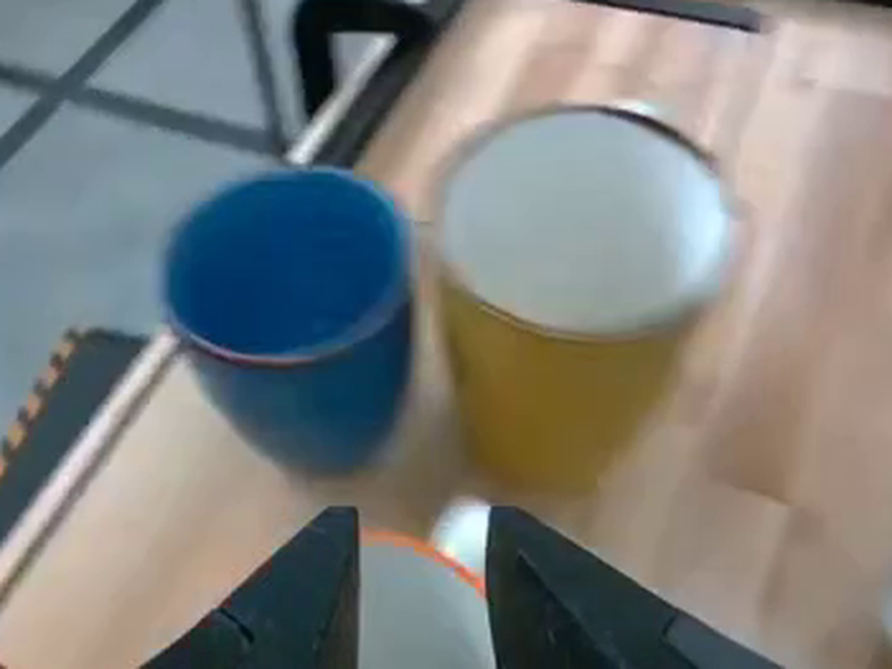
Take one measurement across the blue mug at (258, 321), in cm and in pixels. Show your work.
Real size ≈ 7.7 cm
Opposite edges: (171, 321), (410, 321)
Size in pixels = 410 - 171 = 239 px
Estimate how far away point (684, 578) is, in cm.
34.7
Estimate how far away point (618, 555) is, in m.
0.36
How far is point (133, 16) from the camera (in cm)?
218.5
